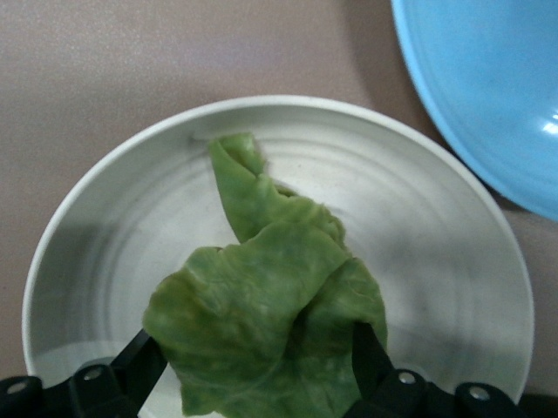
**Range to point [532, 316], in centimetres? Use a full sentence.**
Point [532, 316] sits 12.8cm from the camera.

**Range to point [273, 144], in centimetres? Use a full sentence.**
Point [273, 144] sits 12.3cm from the camera.

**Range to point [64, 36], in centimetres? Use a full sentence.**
Point [64, 36] sits 12.9cm from the camera.

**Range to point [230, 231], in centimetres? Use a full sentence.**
Point [230, 231] sits 14.2cm from the camera.

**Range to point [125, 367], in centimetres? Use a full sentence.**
Point [125, 367] sits 11.5cm from the camera.

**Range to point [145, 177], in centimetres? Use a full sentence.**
Point [145, 177] sits 12.3cm from the camera.

